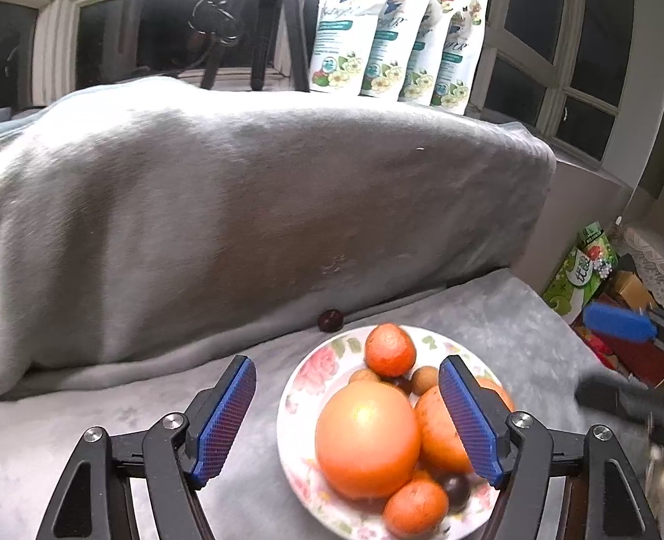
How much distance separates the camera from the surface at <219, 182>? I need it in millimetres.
157 mm
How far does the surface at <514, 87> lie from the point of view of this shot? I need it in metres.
1.145 m
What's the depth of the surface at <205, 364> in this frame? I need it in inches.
9.0 in
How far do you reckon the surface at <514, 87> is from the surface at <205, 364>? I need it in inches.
68.0 in
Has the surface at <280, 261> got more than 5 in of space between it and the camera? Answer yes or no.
yes
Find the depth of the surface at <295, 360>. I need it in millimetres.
245 mm
